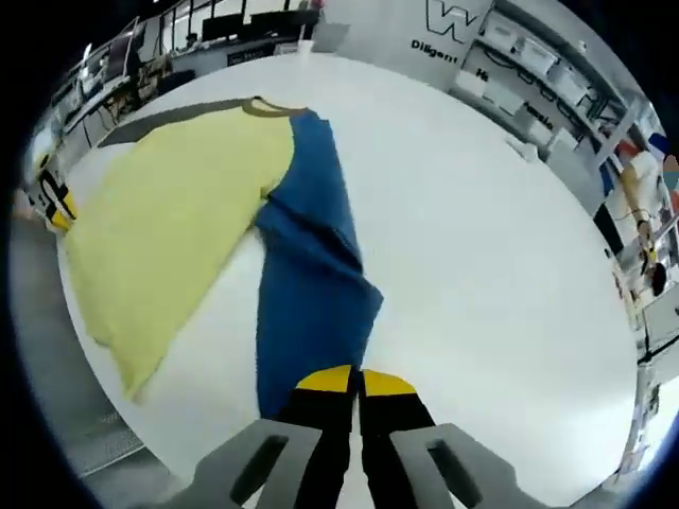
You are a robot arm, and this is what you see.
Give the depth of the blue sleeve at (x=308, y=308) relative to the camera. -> roughly 0.155 m
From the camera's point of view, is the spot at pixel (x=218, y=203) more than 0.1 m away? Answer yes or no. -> yes
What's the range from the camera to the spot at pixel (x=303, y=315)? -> roughly 0.152 m
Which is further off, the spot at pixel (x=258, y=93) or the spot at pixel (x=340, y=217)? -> the spot at pixel (x=258, y=93)
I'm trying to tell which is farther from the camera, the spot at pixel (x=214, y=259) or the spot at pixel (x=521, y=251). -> the spot at pixel (x=521, y=251)
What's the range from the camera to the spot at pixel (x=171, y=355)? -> roughly 0.121 m
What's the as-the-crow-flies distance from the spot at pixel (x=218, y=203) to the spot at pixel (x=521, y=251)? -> roughly 0.398 m
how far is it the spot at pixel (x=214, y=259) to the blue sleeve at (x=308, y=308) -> roughly 0.094 m
